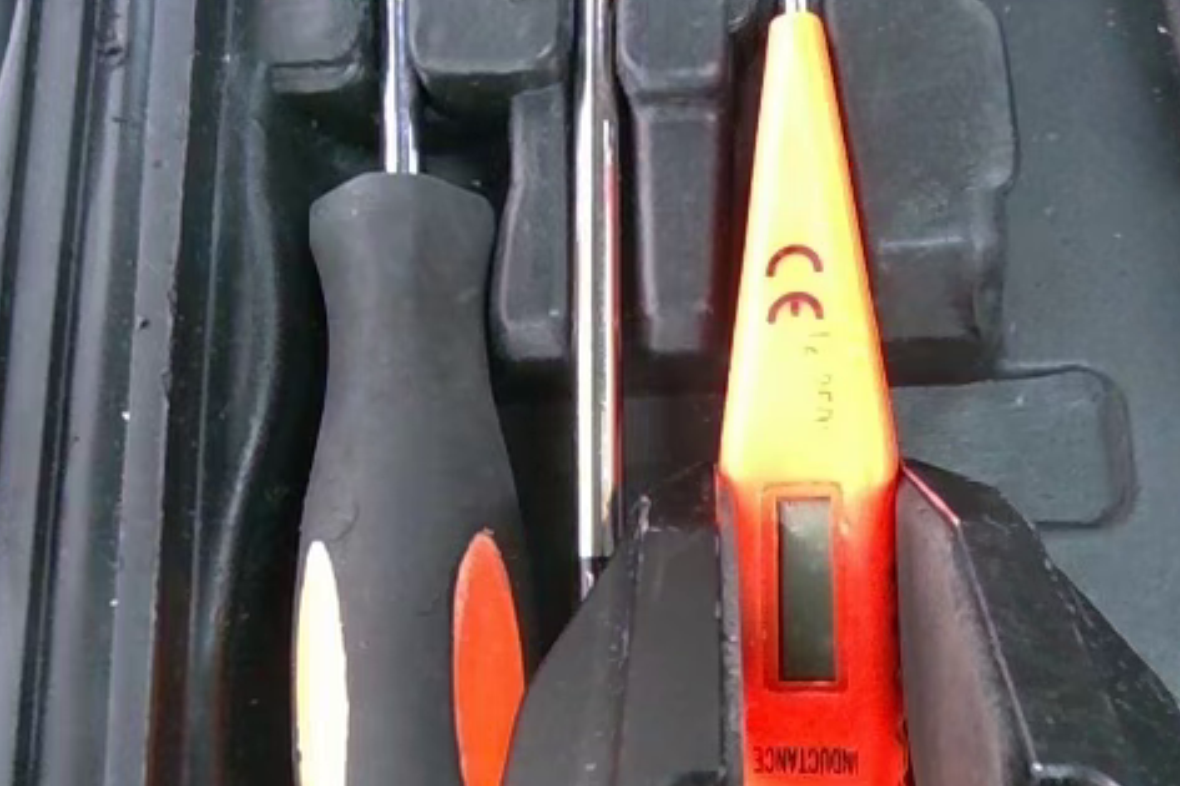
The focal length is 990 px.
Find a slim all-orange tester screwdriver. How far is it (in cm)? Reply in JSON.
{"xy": [797, 465], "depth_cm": 9.2}
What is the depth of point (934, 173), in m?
0.104
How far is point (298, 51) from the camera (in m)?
0.108
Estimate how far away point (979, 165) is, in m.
0.104
